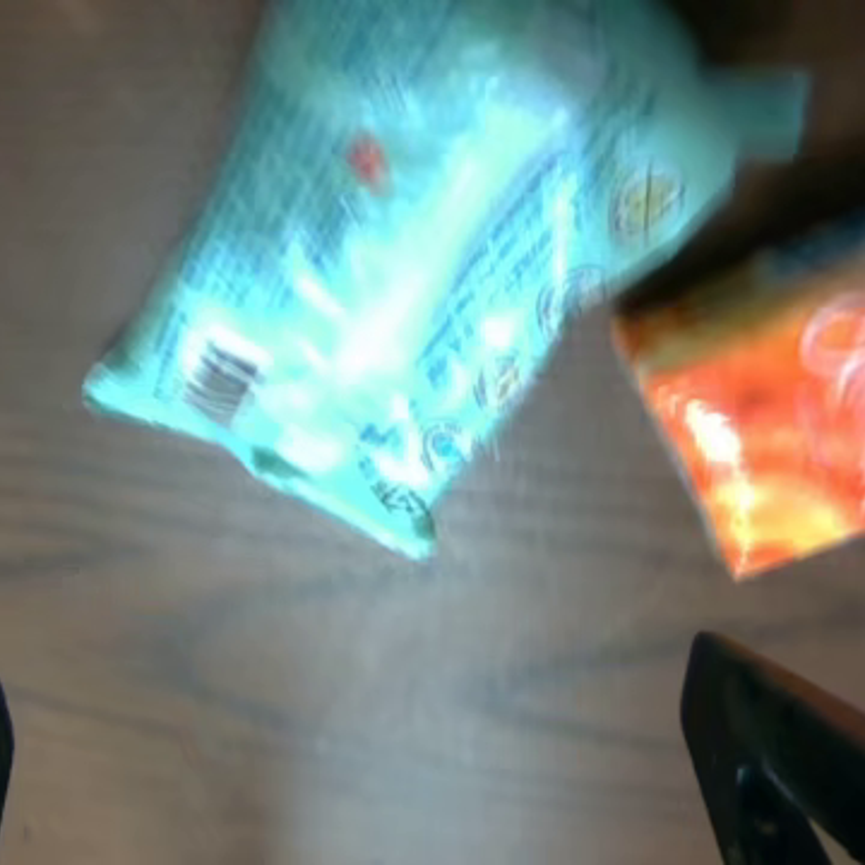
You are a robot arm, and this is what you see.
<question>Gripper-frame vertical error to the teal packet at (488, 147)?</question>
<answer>6.2 cm up</answer>
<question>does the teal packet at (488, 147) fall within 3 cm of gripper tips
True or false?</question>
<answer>false</answer>
